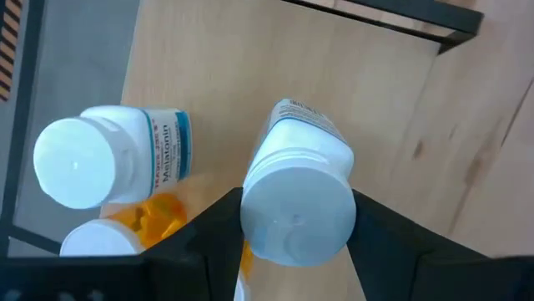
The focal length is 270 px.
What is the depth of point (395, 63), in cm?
17.0
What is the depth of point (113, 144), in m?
0.11
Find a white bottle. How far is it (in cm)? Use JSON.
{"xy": [112, 154], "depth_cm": 11.1}
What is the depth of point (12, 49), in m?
1.25
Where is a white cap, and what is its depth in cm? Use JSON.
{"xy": [103, 237], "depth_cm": 13.9}
